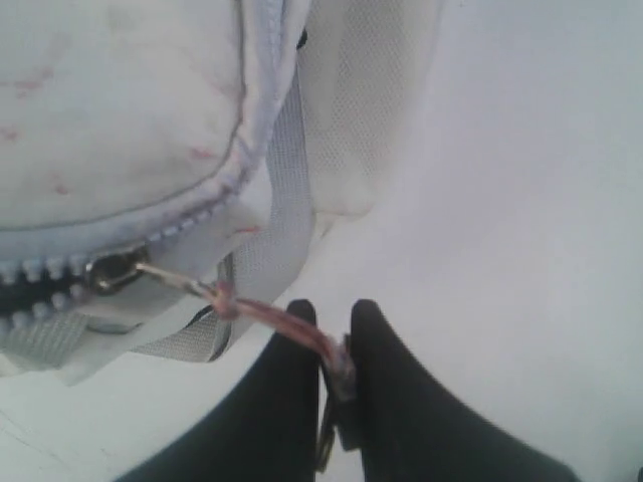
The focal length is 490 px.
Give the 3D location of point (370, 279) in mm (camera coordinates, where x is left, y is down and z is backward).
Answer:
(-27, 33, -266)

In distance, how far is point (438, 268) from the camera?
0.272m

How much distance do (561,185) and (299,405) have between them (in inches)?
9.35

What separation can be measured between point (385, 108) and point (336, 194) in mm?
47

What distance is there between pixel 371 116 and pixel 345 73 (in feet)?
0.076

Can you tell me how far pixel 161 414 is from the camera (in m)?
0.252

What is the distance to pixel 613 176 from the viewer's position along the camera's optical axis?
276 millimetres

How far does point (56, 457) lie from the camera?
0.243 meters

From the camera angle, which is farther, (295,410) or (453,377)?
(453,377)

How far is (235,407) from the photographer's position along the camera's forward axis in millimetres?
76

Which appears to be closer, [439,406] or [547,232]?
[439,406]

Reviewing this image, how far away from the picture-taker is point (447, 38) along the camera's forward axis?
0.803 feet

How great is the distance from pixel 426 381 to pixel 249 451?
1.28 inches

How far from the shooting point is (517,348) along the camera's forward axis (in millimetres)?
291

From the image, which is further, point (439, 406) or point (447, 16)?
point (447, 16)

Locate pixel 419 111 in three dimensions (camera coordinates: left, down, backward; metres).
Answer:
(-0.050, -0.054, -0.250)

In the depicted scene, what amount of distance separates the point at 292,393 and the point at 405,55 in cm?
18.8

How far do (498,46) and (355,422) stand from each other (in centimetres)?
20.8

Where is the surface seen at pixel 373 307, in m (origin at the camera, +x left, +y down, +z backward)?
(-0.012, 0.020, -0.111)

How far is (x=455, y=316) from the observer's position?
28.0 centimetres

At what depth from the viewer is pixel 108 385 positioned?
0.794ft
